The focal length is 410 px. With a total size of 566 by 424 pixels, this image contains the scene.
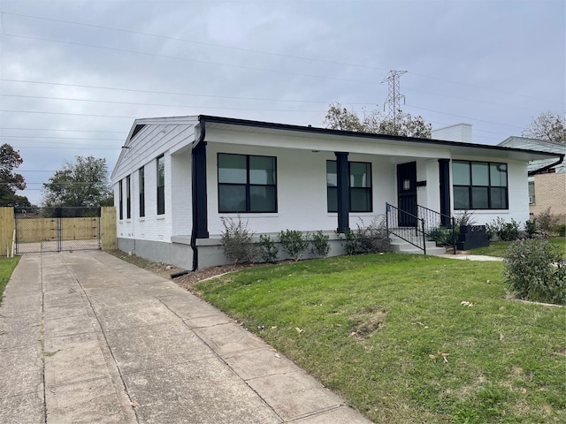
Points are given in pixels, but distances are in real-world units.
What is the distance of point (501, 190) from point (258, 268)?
36.6 feet

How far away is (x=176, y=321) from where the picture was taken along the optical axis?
20.0ft

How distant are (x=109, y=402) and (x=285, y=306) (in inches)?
109

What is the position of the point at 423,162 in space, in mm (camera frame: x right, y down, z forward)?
(4721, -1653, 13906)

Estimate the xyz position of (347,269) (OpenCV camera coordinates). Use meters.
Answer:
(1.33, 1.20, 8.55)

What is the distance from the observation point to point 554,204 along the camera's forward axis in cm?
2406

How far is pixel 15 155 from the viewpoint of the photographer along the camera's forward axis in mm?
43875

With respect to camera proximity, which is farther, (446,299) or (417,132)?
(417,132)

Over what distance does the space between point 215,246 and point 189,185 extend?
2.50 metres

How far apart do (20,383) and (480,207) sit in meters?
14.9

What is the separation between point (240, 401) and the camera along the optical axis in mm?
3562

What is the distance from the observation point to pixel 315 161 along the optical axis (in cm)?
1302

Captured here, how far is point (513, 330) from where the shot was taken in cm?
394

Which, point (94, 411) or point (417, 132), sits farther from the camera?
point (417, 132)

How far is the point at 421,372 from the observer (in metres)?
3.57

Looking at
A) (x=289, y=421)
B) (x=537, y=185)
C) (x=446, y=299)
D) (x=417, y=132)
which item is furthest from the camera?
(x=417, y=132)

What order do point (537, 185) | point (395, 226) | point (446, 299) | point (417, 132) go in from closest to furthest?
point (446, 299), point (395, 226), point (537, 185), point (417, 132)

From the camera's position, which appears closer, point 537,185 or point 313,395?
point 313,395

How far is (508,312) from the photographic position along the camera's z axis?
4.42m

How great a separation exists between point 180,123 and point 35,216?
33.3 metres

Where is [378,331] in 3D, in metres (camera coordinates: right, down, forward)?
(1.03, 1.30, 4.49)

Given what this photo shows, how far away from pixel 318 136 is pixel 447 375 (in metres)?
8.70

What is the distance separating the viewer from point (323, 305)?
562 cm
